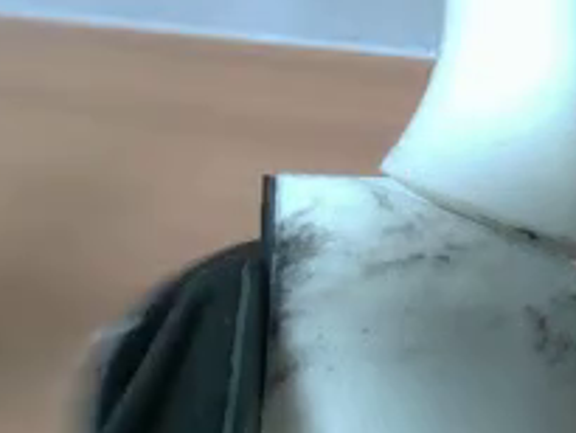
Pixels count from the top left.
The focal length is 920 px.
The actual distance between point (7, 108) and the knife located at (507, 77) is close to eighty-two centimetres.
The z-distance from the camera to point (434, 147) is thirteen centimetres.
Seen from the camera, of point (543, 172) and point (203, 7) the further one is point (203, 7).
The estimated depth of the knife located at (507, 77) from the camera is thirteen centimetres.
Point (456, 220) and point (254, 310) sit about three centimetres from each other.
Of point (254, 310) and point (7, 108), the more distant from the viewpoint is point (7, 108).
